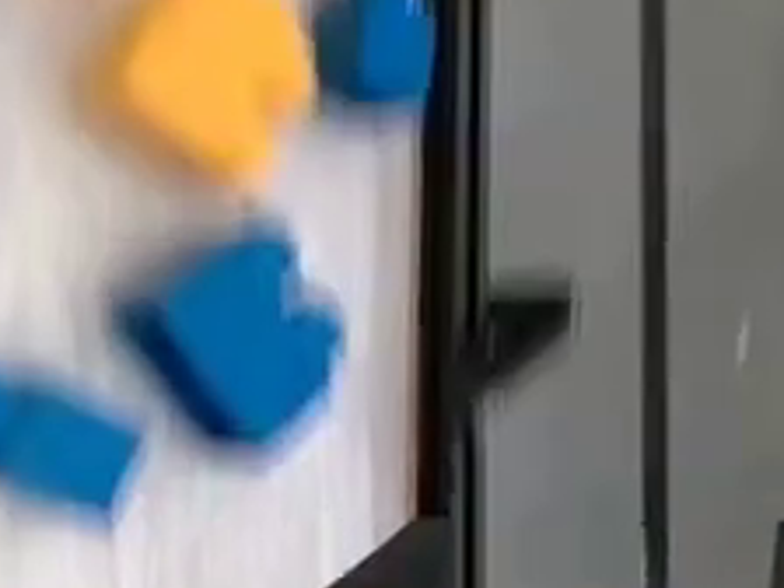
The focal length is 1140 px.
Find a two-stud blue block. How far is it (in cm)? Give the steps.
Position in the image: (1, 418)
Edge pixels: (4, 478), (50, 384)
Size in the image = sqrt((50 - 4)^2 + (478 - 384)^2) = 105 px
Physical size: about 2.9 cm
Distance from the camera = focal length * physical size / size in the image = 1140 * 2.9 / 105 = 31.5 cm
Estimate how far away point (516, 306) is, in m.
0.472
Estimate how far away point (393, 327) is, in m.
0.447
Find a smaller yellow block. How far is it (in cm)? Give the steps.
Position in the image: (211, 64)
Edge pixels: (144, 7), (306, 112)
Size in the image = sqrt((306 - 144)^2 + (112 - 7)^2) = 193 px
Physical size: about 6.3 cm
Distance from the camera = focal length * physical size / size in the image = 1140 * 6.3 / 193 = 37.2 cm
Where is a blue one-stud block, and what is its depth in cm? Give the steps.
Position in the image: (236, 334)
Edge pixels: (190, 263), (293, 422)
Size in the image = sqrt((293 - 190)^2 + (422 - 263)^2) = 189 px
Physical size: about 6.1 cm
Distance from the camera = focal length * physical size / size in the image = 1140 * 6.1 / 189 = 36.8 cm
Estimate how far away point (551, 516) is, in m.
1.818
